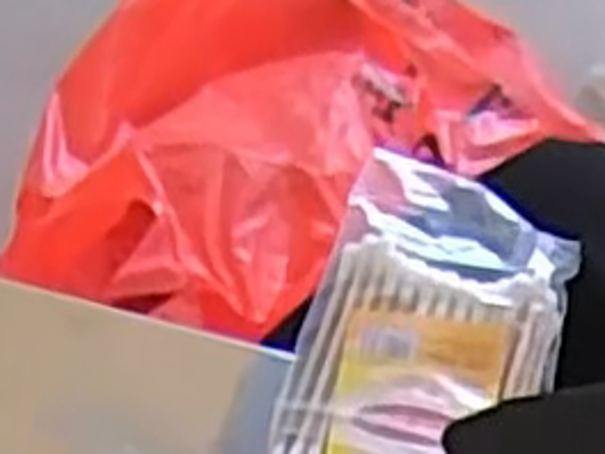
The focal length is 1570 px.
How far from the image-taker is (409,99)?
0.846 metres

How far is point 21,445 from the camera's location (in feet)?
1.262

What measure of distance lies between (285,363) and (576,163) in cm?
10.6

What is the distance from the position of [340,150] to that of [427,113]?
0.113 metres

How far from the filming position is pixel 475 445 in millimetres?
300

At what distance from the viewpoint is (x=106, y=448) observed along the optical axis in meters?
0.385

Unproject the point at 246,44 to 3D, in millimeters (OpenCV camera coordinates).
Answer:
(-33, -106, 920)

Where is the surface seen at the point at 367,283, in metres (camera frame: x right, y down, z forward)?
(0.016, 0.014, 0.397)

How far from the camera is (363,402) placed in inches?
14.97

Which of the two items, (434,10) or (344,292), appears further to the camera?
(434,10)

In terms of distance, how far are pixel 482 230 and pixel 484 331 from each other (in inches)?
1.44

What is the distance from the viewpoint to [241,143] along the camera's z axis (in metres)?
0.743

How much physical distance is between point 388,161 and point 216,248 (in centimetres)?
27.3

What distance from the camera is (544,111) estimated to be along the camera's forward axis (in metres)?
0.921

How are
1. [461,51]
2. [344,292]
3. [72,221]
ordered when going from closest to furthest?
[344,292], [72,221], [461,51]

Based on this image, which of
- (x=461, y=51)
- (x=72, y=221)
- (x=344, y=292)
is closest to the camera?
(x=344, y=292)

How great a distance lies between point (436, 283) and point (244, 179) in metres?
0.325

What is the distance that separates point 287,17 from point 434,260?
1.689ft

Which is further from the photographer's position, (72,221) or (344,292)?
(72,221)

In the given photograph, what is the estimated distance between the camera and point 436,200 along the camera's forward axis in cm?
42.3

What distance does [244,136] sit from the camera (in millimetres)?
749

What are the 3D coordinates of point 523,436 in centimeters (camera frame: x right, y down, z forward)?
(4.1, 3.9, 29.6)
